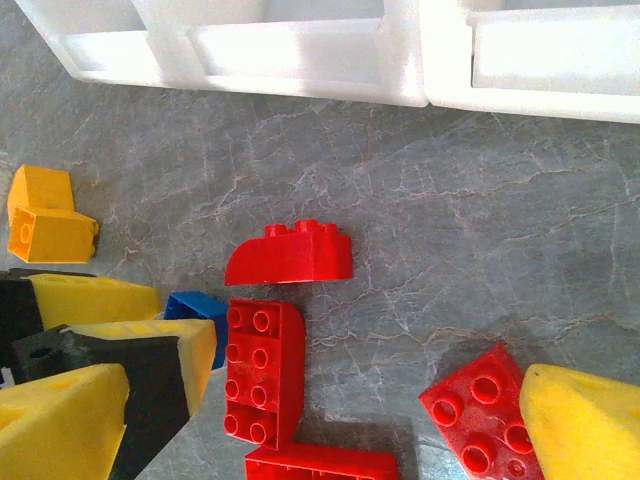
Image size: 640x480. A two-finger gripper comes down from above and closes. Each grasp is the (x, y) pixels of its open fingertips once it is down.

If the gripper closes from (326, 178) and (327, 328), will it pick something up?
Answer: Yes

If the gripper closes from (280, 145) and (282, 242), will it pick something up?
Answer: No

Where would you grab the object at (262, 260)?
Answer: [[235, 244], [389, 270]]

